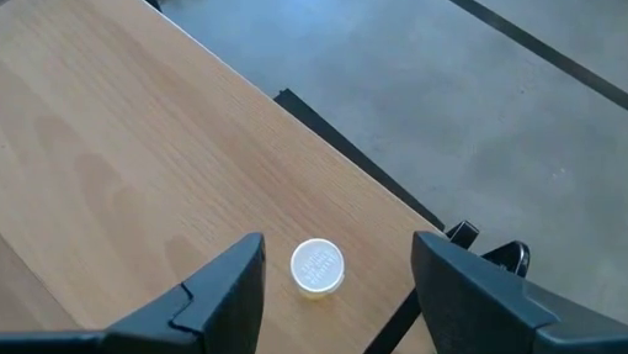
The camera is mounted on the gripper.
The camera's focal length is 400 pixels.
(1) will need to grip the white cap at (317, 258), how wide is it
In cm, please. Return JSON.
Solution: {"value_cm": 2.6}
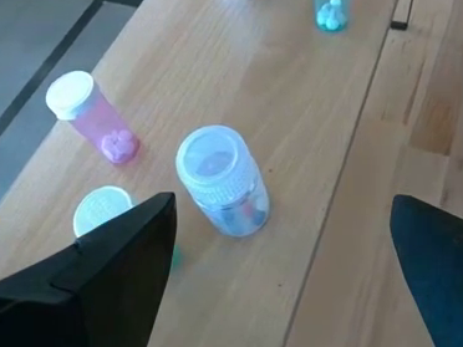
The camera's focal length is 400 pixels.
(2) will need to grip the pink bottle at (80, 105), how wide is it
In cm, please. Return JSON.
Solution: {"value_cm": 2.2}
